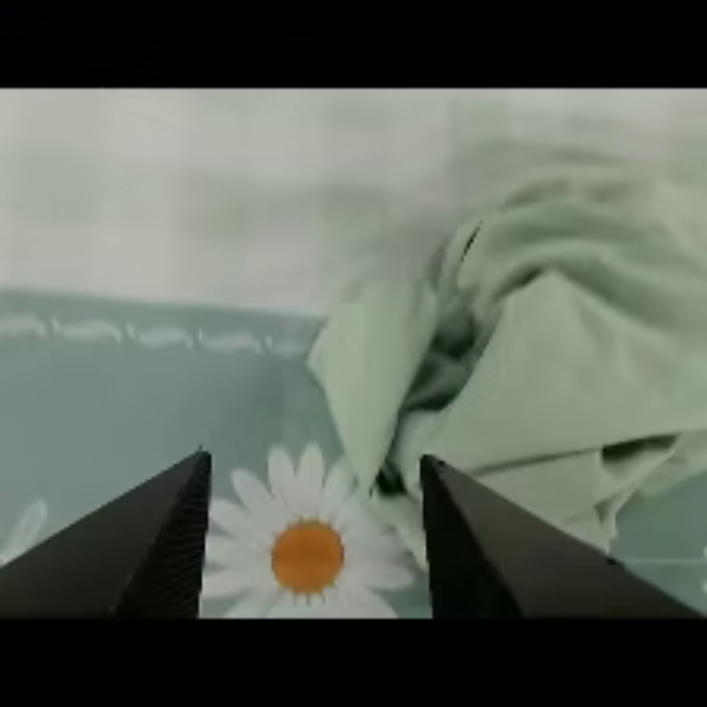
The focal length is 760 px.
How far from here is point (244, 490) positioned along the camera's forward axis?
374 millimetres

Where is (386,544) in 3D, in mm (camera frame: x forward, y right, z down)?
(394, 30, 93)

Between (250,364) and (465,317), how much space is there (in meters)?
0.13

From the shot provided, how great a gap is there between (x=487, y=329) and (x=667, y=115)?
0.21 meters

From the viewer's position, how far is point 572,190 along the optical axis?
0.47 m

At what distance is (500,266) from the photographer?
17.27 inches

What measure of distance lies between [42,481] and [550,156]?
345 mm

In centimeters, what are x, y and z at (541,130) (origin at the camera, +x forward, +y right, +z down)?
(46.8, 13.1, -14.5)

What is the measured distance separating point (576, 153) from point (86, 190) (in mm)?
294

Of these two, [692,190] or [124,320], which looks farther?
[692,190]

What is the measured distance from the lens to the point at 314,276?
40.6 centimetres

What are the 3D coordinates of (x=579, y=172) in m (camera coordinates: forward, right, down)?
(0.470, 0.155, -0.120)

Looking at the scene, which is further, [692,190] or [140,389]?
[692,190]

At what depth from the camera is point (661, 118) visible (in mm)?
498

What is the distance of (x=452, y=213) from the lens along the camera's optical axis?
1.438ft

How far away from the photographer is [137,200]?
1.264 feet

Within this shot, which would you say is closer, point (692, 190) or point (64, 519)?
point (64, 519)

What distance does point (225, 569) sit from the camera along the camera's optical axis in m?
0.37

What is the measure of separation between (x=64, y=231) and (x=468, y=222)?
0.728 ft

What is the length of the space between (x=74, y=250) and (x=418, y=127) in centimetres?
20.8

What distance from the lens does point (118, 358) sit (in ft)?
1.20
